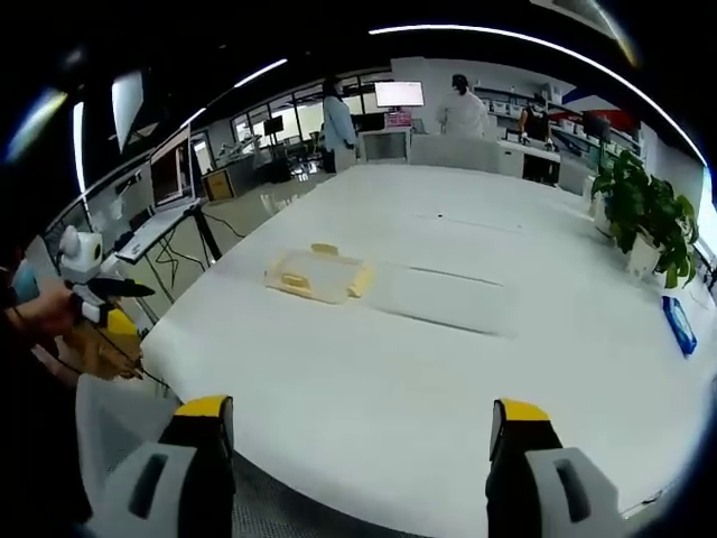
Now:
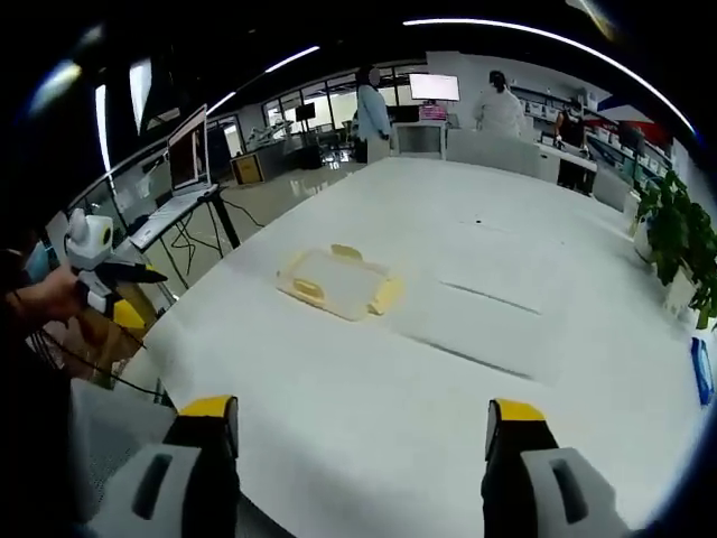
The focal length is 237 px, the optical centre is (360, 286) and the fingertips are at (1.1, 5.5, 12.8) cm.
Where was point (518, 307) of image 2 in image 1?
[481, 282]
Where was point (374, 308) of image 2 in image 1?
[353, 292]
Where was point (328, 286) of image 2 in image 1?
[312, 278]
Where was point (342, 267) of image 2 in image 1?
[322, 263]
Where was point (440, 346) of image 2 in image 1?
[412, 316]
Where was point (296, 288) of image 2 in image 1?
[284, 282]
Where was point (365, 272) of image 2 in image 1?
[343, 266]
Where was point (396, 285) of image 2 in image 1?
[370, 273]
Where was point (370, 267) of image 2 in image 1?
[346, 261]
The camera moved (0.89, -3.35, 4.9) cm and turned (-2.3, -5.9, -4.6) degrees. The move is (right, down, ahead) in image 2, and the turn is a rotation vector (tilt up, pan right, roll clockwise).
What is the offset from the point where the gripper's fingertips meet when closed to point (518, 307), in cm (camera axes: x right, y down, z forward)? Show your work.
In image 1: (481, 282)
Lens distortion: too large to triangulate
Depth ≈ 27.5 cm
Right of the camera ≈ 21.8 cm
Down from the camera ≈ 2.9 cm
From the fingertips = (right, down, depth) - fingertips = (21.8, 2.9, 27.5) - (1.1, 5.5, 12.8) = (20.7, -2.6, 14.7) cm
Between the fingers? no
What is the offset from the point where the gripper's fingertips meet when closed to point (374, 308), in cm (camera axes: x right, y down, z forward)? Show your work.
In image 1: (353, 292)
Lens distortion: small
Corrected for the turn = (353, 292) rotated by (2.3, 5.9, 4.6) degrees = (377, 283)
Parallax in y = 283 - 308 = -25 px
Pixels from centre = 283 - 286 = -3 px
Depth = (focal length · move down - pixels from centre · move ahead) / parallax = (237 · (-3.35) - (-3) · 4.9) / (-25) = (-793.95 - (-14.7)) / (-25) = -779.25 / (-25) = 31.2 cm
Right of the camera = (x - centre x) · depth / focal length = (374 - 360) · 31.2 / 237 = 1.8 cm
Down from the camera = (y - centre y) · depth / focal length = (308 - 286) · 31.2 / 237 = 2.9 cm
From the fingertips = (right, down, depth) - fingertips = (1.8, 2.9, 31.2) - (1.1, 5.5, 12.8) = (0.7, -2.6, 18.4) cm
Between the fingers? no
